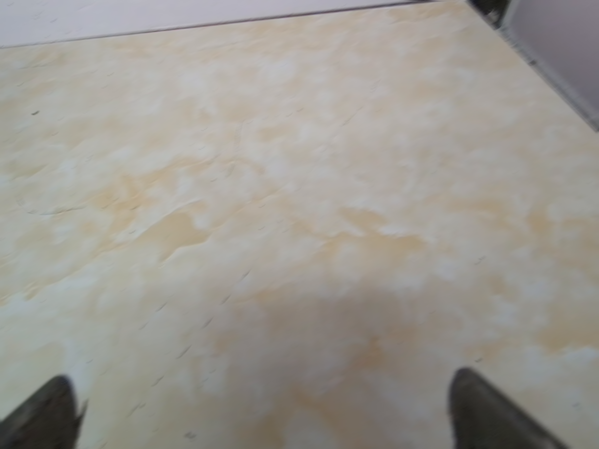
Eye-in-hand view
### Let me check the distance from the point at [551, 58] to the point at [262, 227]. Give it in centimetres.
around 31.8 centimetres

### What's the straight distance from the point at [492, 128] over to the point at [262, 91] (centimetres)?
around 17.5 centimetres

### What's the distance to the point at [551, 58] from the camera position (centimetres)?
around 35.7 centimetres

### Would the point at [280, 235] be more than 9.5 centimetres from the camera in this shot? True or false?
true

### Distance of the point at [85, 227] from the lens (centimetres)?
around 22.4 centimetres

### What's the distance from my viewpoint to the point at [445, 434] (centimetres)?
around 17.4 centimetres

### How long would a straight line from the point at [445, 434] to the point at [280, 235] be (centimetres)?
around 11.5 centimetres

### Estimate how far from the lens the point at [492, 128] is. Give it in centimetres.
around 28.2 centimetres

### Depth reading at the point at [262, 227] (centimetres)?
around 22.8 centimetres

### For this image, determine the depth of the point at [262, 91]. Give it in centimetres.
around 30.3 centimetres

